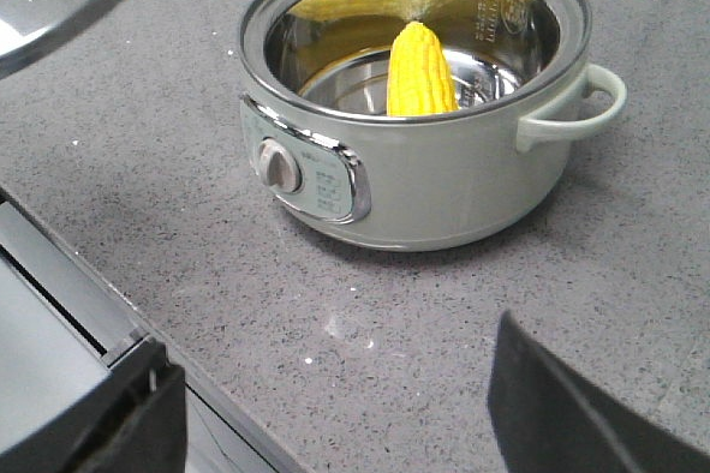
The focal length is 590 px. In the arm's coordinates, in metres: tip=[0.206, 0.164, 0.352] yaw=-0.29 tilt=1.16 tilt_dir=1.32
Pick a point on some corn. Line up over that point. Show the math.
Corn: at (419, 82)
Spot straight below the gripper: below the picture
Error right in the picture ≈ 0.054 m
Error up in the picture ≈ 0.307 m
Picture right, in the arm's axes = (cos(yaw), sin(yaw)) = (cos(-0.29), sin(-0.29)) = (0.958, -0.286)
Picture up, in the arm's axes = (-sin(yaw), cos(yaw)) = (0.286, 0.958)
Move = error right · picture right + error up · picture up = 0.054 · (0.958, -0.286) + 0.307 · (0.286, 0.958) = (0.140, 0.279) m
Goal = tip + move = (0.206, 0.164) + (0.140, 0.279) = (0.346, 0.443) m
Length of the move = √(0.140² + 0.279²) = 0.312 m
Lined up before the move (within 0.02 m)? 0.312 ≥ 0.02, so no
